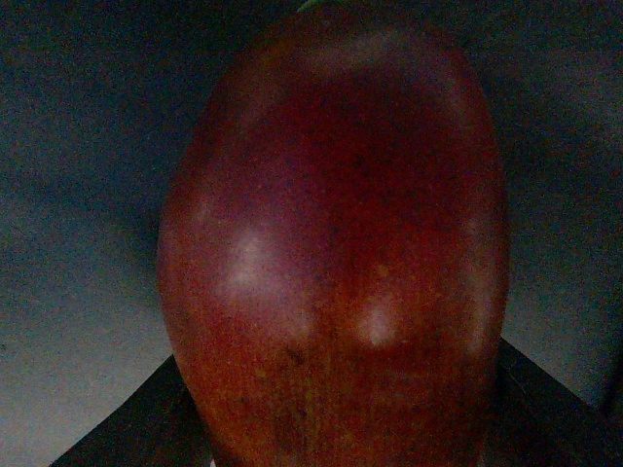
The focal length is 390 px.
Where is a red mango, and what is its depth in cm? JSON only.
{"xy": [331, 253], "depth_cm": 6.0}
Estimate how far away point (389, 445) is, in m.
0.064
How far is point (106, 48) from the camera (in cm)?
10.6
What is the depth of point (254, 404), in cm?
6.4
